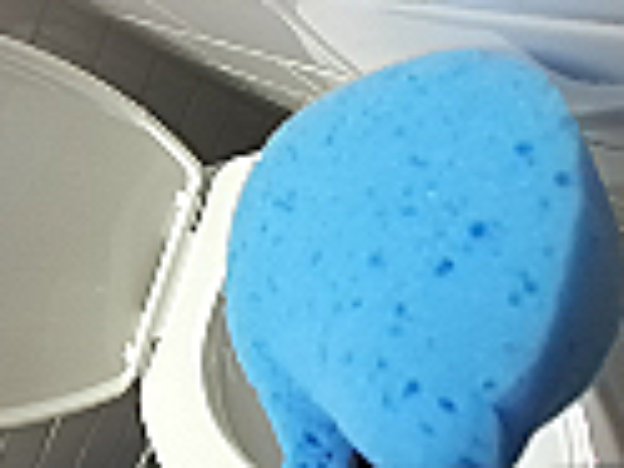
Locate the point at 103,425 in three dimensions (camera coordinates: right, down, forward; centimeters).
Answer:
(-45.1, 41.4, 96.0)

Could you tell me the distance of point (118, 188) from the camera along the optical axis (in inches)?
18.96

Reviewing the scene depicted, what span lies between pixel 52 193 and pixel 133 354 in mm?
200

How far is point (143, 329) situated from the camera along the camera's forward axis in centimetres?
51.1

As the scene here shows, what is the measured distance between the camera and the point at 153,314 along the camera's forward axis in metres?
0.51

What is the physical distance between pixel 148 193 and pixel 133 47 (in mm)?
316

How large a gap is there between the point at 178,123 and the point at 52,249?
1.196ft

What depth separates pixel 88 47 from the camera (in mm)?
640

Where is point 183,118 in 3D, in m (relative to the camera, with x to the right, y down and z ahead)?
(-0.222, -0.201, 0.768)

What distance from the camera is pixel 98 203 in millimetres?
479

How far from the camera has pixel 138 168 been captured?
481 mm

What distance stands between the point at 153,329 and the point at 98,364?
7.6 cm

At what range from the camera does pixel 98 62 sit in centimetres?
65.7

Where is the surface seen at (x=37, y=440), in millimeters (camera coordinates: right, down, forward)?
(-530, 399, 859)

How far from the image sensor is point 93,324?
0.50m

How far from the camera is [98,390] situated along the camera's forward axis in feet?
1.65

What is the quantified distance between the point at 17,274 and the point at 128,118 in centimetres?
19.5

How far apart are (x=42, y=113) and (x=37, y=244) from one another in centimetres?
13.3
